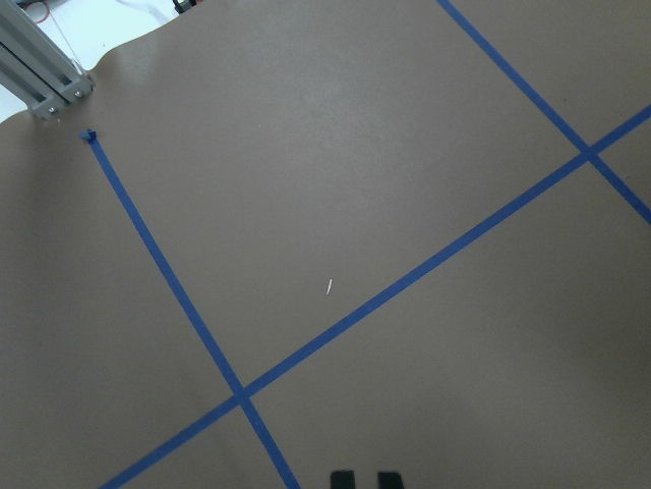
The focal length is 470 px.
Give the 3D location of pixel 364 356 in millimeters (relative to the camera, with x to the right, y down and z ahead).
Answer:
(34, 100, 417)

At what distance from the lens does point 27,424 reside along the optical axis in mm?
435

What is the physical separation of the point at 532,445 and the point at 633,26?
419mm

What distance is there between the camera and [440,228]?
0.441 meters

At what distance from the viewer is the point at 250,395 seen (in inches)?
16.51

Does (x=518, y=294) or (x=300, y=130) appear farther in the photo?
(x=300, y=130)

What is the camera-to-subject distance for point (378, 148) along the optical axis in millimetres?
470

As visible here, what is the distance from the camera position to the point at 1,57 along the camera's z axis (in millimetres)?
435

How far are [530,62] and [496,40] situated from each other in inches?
1.66

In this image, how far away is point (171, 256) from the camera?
0.464m

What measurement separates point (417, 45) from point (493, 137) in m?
0.130

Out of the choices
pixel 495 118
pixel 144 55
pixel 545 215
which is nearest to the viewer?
pixel 545 215

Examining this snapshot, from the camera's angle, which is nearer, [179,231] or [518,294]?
[518,294]

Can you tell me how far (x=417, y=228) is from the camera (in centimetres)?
44.3

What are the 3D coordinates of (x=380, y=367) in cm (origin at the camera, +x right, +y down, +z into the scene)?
(4.8, 10.9, 41.3)

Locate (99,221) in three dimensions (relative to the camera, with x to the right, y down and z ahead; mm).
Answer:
(-234, -22, 483)

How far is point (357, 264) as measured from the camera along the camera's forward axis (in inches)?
17.34

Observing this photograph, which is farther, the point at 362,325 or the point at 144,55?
the point at 144,55

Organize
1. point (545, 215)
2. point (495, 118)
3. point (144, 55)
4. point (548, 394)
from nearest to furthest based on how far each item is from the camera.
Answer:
point (548, 394)
point (545, 215)
point (495, 118)
point (144, 55)

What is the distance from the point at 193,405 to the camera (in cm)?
42.2

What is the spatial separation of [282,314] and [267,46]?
0.968 feet

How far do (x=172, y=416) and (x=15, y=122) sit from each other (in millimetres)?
371

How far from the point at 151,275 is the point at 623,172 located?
0.458 meters
